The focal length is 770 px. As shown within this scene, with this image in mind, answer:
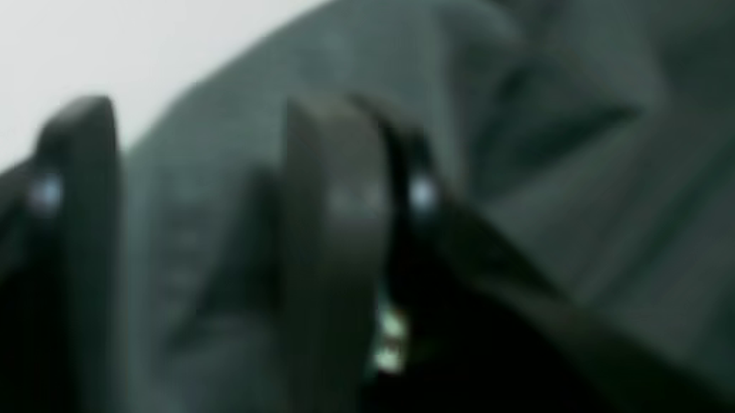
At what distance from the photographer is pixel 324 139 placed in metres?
0.095

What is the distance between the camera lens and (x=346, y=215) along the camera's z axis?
9.1cm

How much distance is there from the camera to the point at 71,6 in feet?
0.470

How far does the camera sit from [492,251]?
8.8 cm

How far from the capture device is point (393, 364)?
9.7 centimetres

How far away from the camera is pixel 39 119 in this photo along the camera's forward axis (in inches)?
5.41

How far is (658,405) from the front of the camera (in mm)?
67

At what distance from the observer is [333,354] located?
9.7 centimetres

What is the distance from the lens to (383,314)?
0.313ft
